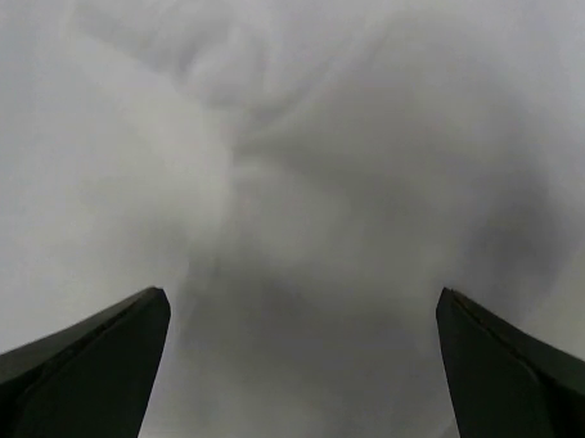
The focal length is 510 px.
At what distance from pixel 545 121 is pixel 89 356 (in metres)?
0.13

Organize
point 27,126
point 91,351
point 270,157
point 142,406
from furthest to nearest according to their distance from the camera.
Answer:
1. point 27,126
2. point 270,157
3. point 142,406
4. point 91,351

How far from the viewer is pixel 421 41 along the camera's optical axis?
14.3 cm

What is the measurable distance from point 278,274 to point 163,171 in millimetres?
52

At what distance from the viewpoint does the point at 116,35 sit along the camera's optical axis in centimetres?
16.8

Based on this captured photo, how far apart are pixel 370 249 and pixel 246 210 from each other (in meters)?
0.04

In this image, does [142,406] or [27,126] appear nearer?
[142,406]

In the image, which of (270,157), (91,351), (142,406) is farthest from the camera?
(270,157)

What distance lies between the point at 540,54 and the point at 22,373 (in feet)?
0.47

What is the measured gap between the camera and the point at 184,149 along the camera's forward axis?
16.9cm

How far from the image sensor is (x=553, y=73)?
0.14 m

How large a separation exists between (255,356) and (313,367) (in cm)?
2.1

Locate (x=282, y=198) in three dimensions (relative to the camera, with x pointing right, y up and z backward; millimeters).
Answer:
(-3, 6, -163)

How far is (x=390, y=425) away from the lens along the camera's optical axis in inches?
6.59

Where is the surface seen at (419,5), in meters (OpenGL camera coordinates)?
(0.036, 0.060, -0.141)

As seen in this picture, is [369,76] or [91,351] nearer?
[91,351]

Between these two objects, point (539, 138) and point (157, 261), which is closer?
point (539, 138)

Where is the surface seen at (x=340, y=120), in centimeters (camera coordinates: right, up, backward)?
(1.5, 3.0, -15.3)

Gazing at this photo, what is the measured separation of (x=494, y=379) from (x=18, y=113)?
0.17 metres

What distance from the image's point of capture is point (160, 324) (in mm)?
145

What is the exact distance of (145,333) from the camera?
5.21 inches

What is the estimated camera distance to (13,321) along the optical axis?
202mm

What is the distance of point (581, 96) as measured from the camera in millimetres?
134
